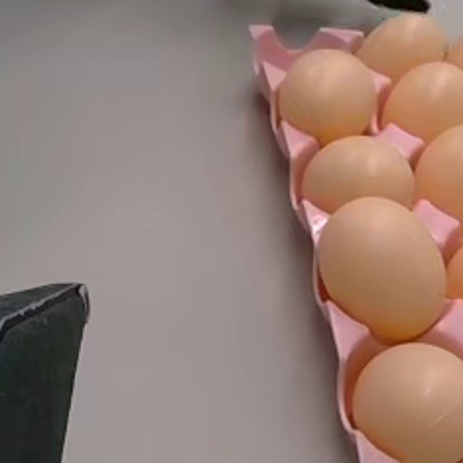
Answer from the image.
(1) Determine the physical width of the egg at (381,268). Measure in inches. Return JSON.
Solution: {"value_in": 1.9}
